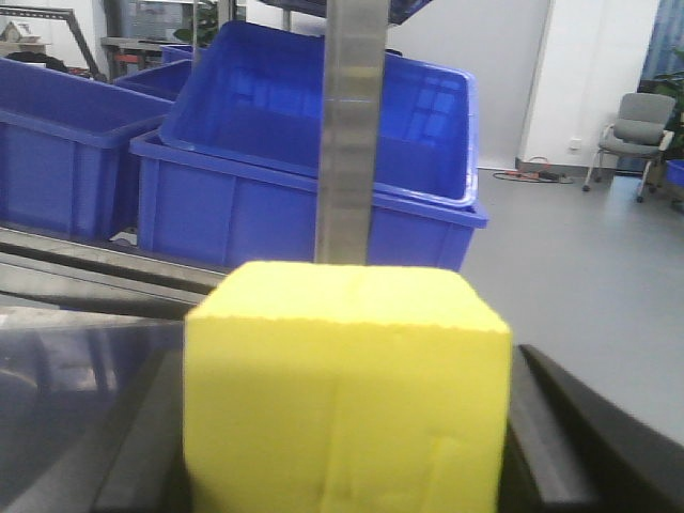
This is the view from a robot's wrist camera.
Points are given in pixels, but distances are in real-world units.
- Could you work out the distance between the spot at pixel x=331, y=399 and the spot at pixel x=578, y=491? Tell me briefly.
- About 3.6 cm, straight-line.
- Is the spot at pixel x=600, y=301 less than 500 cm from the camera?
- yes
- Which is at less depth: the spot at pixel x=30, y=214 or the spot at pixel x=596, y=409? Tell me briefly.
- Closer: the spot at pixel x=596, y=409
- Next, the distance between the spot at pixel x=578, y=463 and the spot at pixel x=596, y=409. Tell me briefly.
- Close to 1.0 cm.
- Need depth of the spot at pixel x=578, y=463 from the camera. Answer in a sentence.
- It's roughly 7.9 cm from the lens.
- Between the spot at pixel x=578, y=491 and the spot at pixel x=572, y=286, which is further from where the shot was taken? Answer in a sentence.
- I think the spot at pixel x=572, y=286.
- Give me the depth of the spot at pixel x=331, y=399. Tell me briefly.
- Estimated at 7.9 cm.
